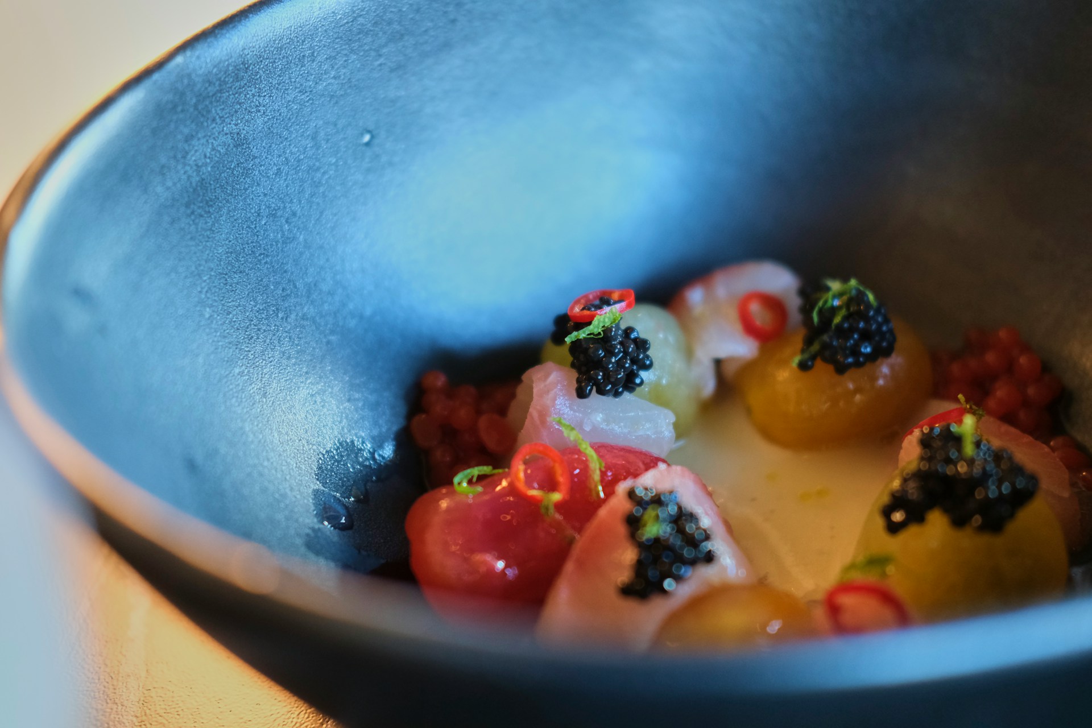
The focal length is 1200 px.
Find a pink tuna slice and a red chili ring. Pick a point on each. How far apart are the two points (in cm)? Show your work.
Pink tuna slice: at (613, 566), depth ≈ 16.3 cm
Red chili ring: at (864, 590), depth ≈ 15.7 cm
Difference in the image plane ≈ 3.3 cm
Depth difference = 16.3 - 15.7 = 0.6 cm
Distance = sqrt(difference in the image plane^2 + depth difference^2) = sqrt(3.3^2 + 0.6^2) = 3.4 cm
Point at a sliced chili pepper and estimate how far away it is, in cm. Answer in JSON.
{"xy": [864, 607], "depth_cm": 15.5}
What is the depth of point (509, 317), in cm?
22.3
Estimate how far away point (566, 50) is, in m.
0.212
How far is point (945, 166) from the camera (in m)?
0.224
